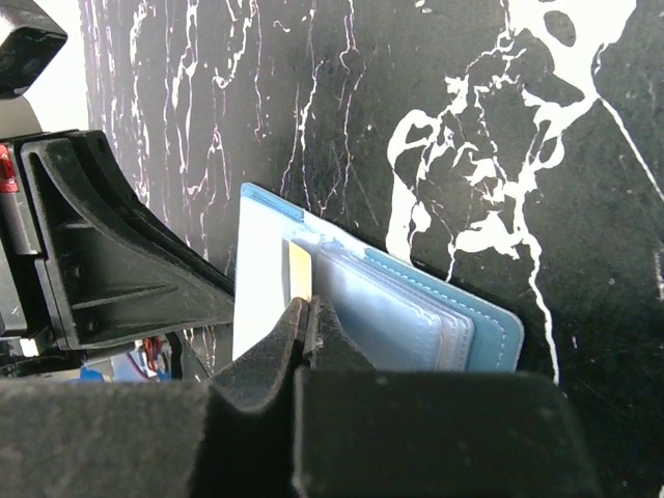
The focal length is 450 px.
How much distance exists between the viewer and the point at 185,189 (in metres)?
0.31

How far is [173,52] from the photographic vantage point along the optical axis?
287 mm

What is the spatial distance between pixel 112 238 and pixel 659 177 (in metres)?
0.20

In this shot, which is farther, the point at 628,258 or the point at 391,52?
the point at 391,52

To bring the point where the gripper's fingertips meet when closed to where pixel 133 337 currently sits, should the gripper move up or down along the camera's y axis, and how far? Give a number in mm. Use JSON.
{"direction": "down", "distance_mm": 26}

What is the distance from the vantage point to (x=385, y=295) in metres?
0.14

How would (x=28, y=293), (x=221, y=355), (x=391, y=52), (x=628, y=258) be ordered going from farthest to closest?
1. (x=221, y=355)
2. (x=28, y=293)
3. (x=391, y=52)
4. (x=628, y=258)

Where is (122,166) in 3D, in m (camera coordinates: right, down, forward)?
(-0.210, -0.083, 0.452)

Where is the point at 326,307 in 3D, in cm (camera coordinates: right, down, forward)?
(-0.2, 1.7, 13.1)

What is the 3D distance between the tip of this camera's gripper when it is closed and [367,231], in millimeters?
33

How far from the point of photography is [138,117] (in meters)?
0.38

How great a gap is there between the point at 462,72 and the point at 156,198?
31.1 cm

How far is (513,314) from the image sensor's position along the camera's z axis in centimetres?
11.3

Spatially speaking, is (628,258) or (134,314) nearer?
(628,258)

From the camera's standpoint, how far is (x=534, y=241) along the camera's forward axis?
0.351 feet

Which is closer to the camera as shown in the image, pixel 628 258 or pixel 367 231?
pixel 628 258

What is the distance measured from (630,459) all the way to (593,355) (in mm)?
23

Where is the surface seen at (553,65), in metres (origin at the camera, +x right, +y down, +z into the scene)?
(0.048, -0.040, 0.097)

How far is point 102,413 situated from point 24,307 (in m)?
0.21

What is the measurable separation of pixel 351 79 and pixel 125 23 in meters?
0.31

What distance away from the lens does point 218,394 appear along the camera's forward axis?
3.9 cm

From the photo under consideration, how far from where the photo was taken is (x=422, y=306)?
127 millimetres

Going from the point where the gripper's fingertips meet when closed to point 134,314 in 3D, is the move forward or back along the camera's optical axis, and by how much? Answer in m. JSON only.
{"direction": "forward", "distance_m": 0.081}

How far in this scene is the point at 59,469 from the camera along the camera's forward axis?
29 mm

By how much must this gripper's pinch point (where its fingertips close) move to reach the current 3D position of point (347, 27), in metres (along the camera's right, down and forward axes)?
(0.013, -0.093, 0.001)

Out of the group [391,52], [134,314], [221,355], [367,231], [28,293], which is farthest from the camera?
[221,355]

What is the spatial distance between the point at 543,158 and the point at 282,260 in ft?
0.37
